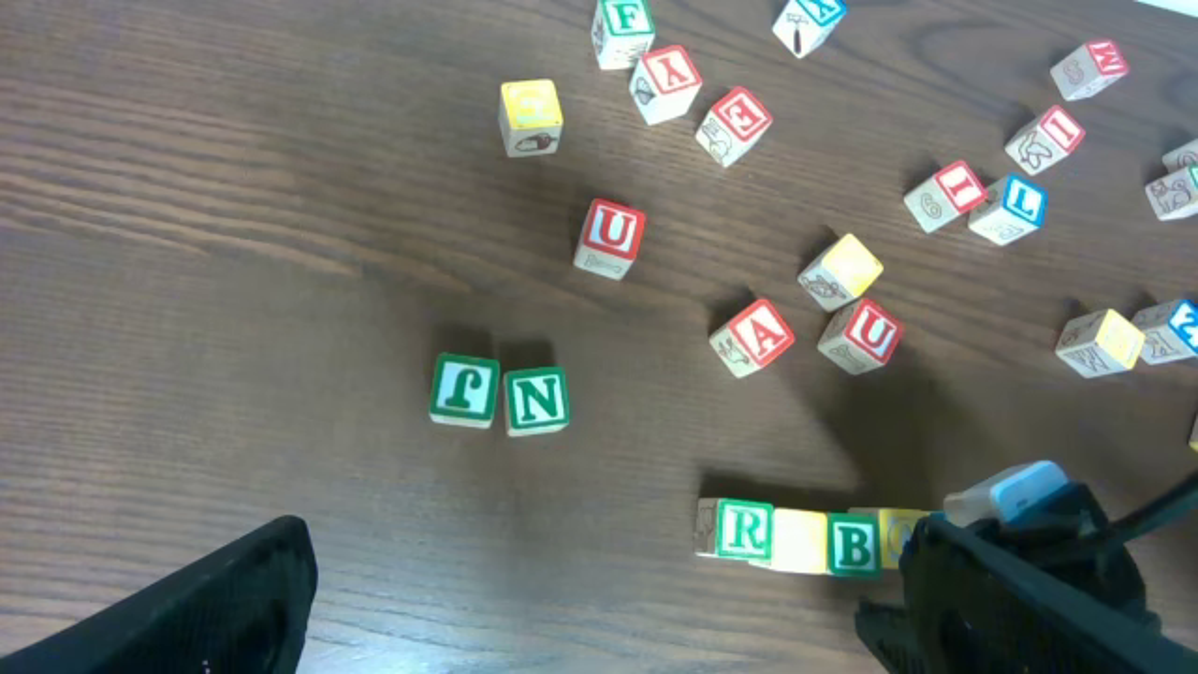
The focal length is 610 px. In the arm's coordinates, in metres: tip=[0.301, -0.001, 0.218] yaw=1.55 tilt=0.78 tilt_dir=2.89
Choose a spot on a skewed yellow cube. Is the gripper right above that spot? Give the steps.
Skewed yellow cube: pixel (530, 109)
Going straight down, the gripper lands at: (501, 531)
Offset right in the picture ≈ 0.001 m
Offset up in the picture ≈ 0.225 m
Picture right, in the arm's axes = (cos(yaw), sin(yaw)) = (cos(1.55), sin(1.55)) = (0.021, 1.000)
Picture up, in the arm's axes = (-sin(yaw), cos(yaw)) = (-1.000, 0.021)
Move = offset right * picture right + offset up * picture up = 0.001 * (0.021, 1.000) + 0.225 * (-1.000, 0.021) = (-0.225, 0.006) m
Goal = tip + move = (0.301, -0.001) + (-0.225, 0.006) = (0.076, 0.005) m
Length of the move = sqrt((-0.225)^2 + 0.006^2) = 0.225 m
Lined up (within 0.02 m)? 0.225 >= 0.02, so no
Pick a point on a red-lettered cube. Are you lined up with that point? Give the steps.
Red-lettered cube: pixel (755, 336)
Going straight down, the gripper lands at: (501, 531)
Offset right in the picture ≈ 0.129 m
Offset up in the picture ≈ 0.103 m
Picture right, in the arm's axes = (cos(yaw), sin(yaw)) = (cos(1.55), sin(1.55)) = (0.021, 1.000)
Picture up, in the arm's axes = (-sin(yaw), cos(yaw)) = (-1.000, 0.021)
Move = offset right * picture right + offset up * picture up = 0.129 * (0.021, 1.000) + 0.103 * (-1.000, 0.021) = (-0.100, 0.131) m
Goal = tip + move = (0.301, -0.001) + (-0.100, 0.131) = (0.201, 0.130) m
Length of the move = sqrt((-0.100)^2 + 0.131^2) = 0.165 m
Lined up (within 0.02 m)? 0.165 >= 0.02, so no
